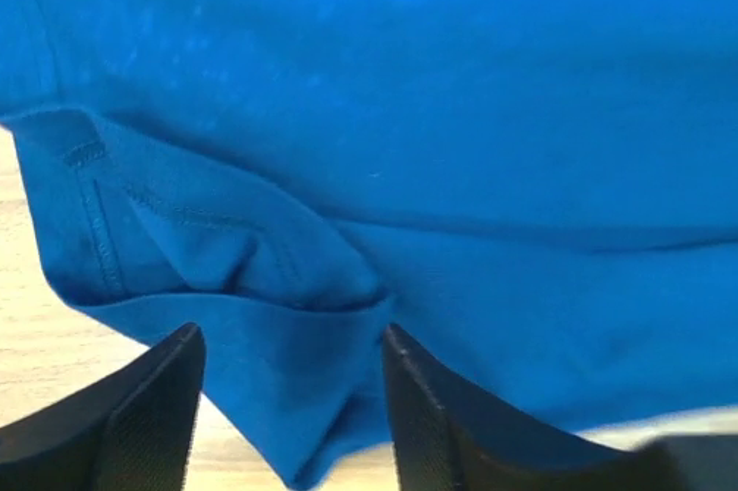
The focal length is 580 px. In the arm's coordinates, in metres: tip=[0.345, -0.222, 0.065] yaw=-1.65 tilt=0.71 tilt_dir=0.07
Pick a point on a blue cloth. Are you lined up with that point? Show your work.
Blue cloth: pixel (304, 128)
Spot straight below the gripper: (311, 299)
Error right in the image: about -0.001 m
Error up in the image: about 0.056 m
Image right, in the arm's axes = (cos(yaw), sin(yaw)) = (cos(-1.65), sin(-1.65)) = (-0.079, -0.997)
Image up, in the arm's axes = (-sin(yaw), cos(yaw)) = (0.997, -0.079)
Move = error right * image right + error up * image up = -0.001 * (-0.079, -0.997) + 0.056 * (0.997, -0.079) = (0.056, -0.003) m
New position = tip + move = (0.345, -0.222) + (0.056, -0.003) = (0.401, -0.225) m
Length of the move = sqrt(0.056^2 + (-0.003)^2) = 0.056 m
Lined up (within 0.02 m)? 0.056 >= 0.02, so no
